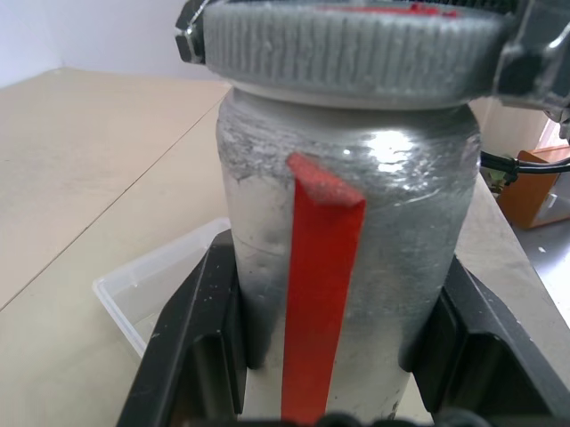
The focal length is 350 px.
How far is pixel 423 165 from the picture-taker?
53 millimetres

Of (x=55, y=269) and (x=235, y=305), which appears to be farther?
(x=55, y=269)

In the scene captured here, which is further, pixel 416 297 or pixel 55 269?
pixel 55 269

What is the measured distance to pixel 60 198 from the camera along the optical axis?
331mm

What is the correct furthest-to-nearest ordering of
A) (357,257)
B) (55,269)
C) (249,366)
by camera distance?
(55,269)
(249,366)
(357,257)

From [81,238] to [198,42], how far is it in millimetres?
278

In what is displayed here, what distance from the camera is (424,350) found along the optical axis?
0.235ft

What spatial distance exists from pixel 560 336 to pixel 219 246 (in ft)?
0.785

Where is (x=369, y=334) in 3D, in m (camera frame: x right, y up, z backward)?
(0.015, -0.021, -0.062)

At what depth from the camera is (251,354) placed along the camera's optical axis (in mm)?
75

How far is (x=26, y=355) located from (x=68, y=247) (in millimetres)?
98

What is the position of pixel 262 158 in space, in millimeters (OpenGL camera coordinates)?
(-4, 9, -55)

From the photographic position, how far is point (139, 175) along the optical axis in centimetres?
36.8

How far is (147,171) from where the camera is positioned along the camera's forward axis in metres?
0.375

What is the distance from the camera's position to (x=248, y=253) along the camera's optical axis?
6.1 cm

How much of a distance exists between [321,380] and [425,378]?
22 mm

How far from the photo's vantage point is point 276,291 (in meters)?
0.061

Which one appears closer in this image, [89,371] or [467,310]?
[467,310]

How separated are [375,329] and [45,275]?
10.66 inches

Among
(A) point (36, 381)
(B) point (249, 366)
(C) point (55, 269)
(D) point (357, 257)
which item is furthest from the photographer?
(C) point (55, 269)

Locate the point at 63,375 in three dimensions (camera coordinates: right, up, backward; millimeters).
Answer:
(-122, -89, -190)

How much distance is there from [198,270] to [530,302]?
25.5cm

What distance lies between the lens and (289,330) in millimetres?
62
